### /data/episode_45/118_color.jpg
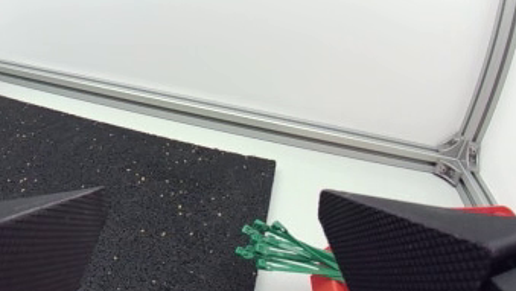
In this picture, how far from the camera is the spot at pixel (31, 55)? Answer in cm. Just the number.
64.5
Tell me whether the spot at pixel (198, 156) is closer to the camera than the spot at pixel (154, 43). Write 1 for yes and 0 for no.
1
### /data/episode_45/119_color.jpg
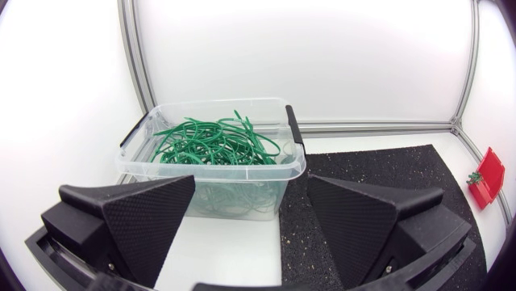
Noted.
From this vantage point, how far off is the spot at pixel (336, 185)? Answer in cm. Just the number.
7.5
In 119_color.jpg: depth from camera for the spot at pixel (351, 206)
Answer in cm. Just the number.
6.2
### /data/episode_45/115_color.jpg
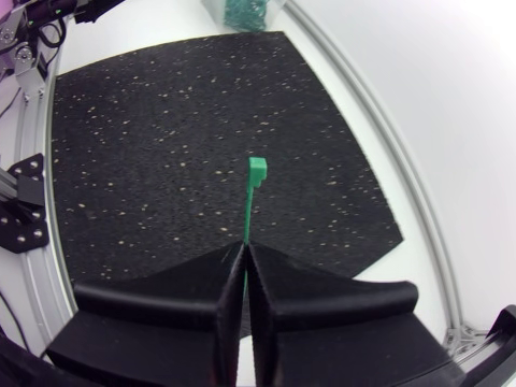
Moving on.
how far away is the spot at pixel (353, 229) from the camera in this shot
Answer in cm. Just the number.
41.9
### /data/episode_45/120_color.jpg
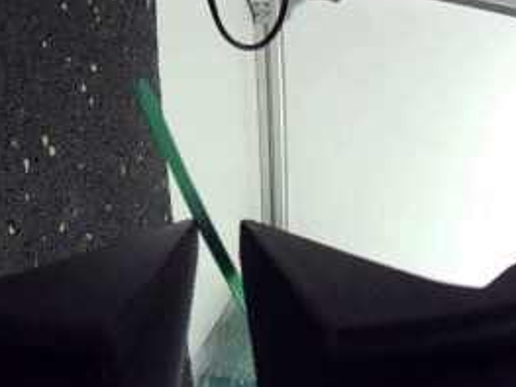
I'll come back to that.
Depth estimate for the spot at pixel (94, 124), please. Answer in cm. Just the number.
28.1
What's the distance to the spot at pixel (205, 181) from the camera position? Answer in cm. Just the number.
51.5
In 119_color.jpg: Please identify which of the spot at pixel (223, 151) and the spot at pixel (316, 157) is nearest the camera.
spot at pixel (223, 151)
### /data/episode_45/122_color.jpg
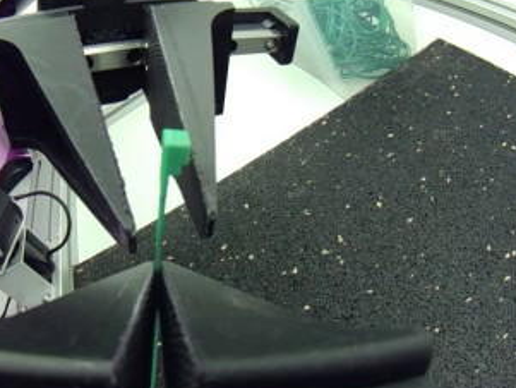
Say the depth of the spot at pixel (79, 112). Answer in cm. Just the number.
9.5
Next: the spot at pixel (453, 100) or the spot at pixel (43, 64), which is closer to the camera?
spot at pixel (43, 64)
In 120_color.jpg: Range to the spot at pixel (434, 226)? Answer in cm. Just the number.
76.2
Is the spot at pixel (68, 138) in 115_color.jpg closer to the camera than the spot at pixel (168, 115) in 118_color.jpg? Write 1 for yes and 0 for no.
1
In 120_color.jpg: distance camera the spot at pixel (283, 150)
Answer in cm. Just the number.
74.3
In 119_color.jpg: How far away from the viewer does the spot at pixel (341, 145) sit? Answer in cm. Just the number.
49.1
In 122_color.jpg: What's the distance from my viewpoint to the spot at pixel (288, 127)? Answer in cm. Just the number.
50.2
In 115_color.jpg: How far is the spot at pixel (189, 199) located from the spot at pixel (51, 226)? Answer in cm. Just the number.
23.3
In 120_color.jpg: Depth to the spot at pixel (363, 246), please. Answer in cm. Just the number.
81.1
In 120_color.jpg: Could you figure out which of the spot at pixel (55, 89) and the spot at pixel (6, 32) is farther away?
spot at pixel (55, 89)
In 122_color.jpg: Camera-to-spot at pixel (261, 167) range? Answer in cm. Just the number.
45.9
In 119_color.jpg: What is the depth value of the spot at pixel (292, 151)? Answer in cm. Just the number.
23.7
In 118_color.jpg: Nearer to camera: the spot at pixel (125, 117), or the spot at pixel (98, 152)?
spot at pixel (98, 152)
